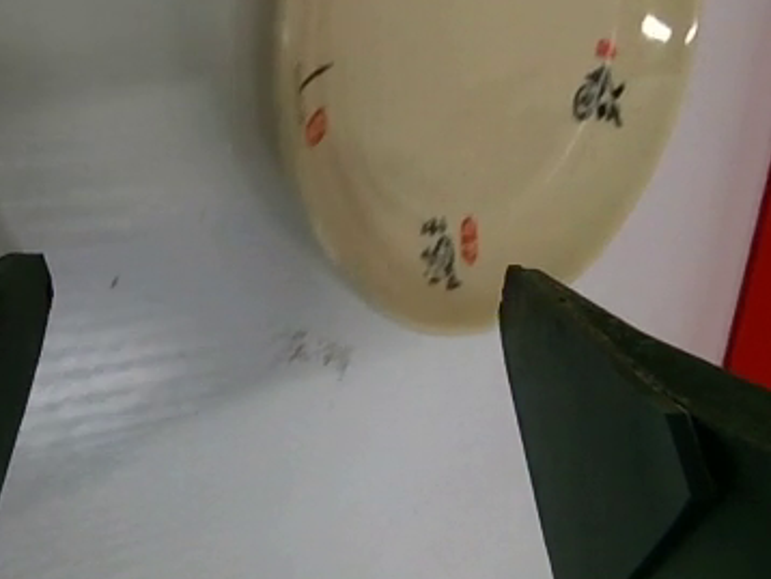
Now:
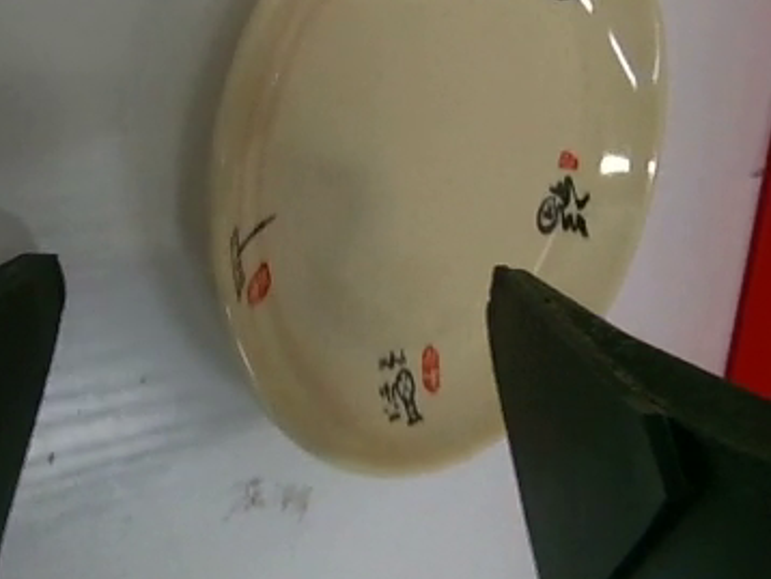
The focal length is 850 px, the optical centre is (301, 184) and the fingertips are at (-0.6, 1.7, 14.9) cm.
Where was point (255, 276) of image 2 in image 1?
[312, 118]
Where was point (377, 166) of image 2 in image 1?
[429, 31]
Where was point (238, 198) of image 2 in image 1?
[301, 38]
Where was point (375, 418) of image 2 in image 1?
[418, 278]
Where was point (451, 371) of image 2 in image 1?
[488, 243]
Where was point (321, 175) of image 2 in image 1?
[377, 30]
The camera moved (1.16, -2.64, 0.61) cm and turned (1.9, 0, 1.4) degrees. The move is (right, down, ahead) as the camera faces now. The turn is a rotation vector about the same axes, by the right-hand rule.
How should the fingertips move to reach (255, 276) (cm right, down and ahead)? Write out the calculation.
Same point in image 1: (312, 118)
Lens distortion: small
Without the rotation = (312, 118) rotated by (-1.9, 0, -1.4) degrees = (311, 146)
Shift in y = 146 - 276 = -130 px
Pixels from centre = 146 - 184 = -38 px
Depth = (focal length * move down - pixels from centre * move ahead) / shift = (850 * (-2.64) - (-38) * 0.61) / (-130) = (-2244 - (-23.18)) / (-130) = -2220.82 / (-130) = 17.1 cm
Right of the camera = (x - centre x) * depth / focal length = (255 - 301) * 17.1 / 850 = -0.9 cm
Down from the camera = (y - centre y) * depth / focal length = (276 - 184) * 17.1 / 850 = 1.9 cm
Offset = (right, down, depth) - fingertips = (-0.9, 1.9, 17.1) - (-0.6, 1.7, 14.9) = (-0.3, 0.2, 2.2) cm
Would the fingertips close on that exact spot? maybe
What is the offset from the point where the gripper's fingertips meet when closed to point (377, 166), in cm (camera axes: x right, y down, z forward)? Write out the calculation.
Same point in image 1: (429, 31)
Lens distortion: small
Without the rotation = (429, 31) rotated by (-1.9, 0, -1.4) degrees = (425, 57)
Shift in y = 57 - 166 = -109 px
Pixels from centre = 57 - 184 = -127 px
Depth = (focal length * move down - pixels from centre * move ahead) / shift = (850 * (-2.64) - (-127) * 0.61) / (-109) = (-2244 - (-77.47)) / (-109) = -2166.53 / (-109) = 19.9 cm
Right of the camera = (x - centre x) * depth / focal length = (377 - 301) * 19.9 / 850 = 1.8 cm
Down from the camera = (y - centre y) * depth / focal length = (166 - 184) * 19.9 / 850 = -0.4 cm
Offset = (right, down, depth) - fingertips = (1.8, -0.4, 19.9) - (-0.6, 1.7, 14.9) = (2.4, -2.1, 5.0) cm
Would the fingertips close on that exact spot? no
